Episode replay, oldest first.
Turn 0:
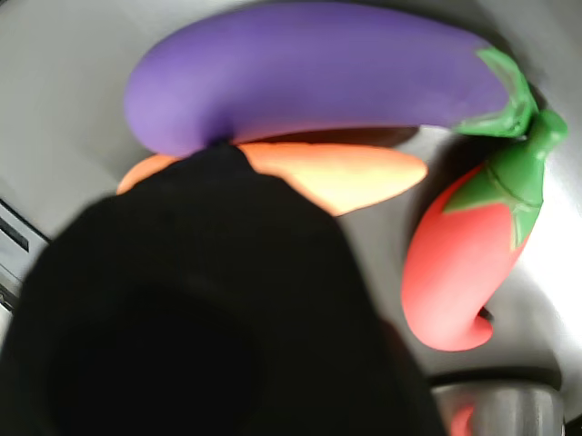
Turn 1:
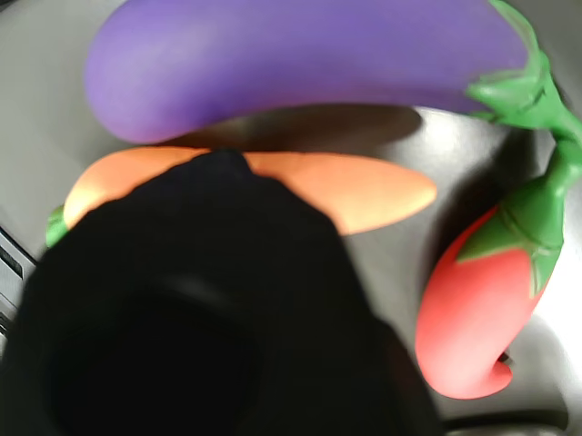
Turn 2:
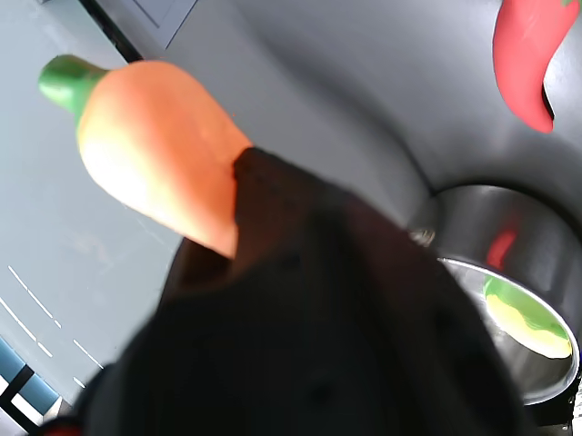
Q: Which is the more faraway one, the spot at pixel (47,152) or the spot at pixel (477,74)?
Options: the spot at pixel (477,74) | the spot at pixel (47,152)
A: the spot at pixel (47,152)
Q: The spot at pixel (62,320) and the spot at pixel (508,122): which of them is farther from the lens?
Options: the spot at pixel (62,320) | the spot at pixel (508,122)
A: the spot at pixel (62,320)
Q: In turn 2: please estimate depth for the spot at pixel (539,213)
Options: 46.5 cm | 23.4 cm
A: 23.4 cm
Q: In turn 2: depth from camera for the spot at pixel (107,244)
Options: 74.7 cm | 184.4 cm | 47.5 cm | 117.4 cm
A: 47.5 cm
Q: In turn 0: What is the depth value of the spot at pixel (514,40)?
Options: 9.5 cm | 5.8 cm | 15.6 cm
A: 9.5 cm
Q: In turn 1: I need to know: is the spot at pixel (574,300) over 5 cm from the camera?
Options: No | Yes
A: Yes
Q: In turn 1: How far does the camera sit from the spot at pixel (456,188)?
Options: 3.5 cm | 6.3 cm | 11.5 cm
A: 11.5 cm
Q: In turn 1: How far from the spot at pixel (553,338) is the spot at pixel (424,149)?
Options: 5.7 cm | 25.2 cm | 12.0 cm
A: 12.0 cm
